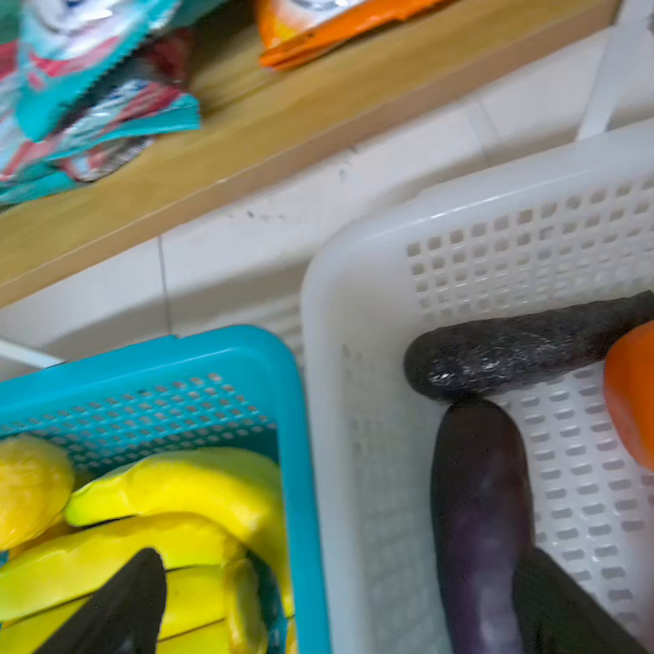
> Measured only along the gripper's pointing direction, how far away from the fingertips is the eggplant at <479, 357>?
Approximately 0.132m.
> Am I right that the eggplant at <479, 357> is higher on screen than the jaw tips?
Yes.
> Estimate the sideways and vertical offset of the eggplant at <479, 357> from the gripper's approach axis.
Shift 0.076m to the right and 0.026m down.
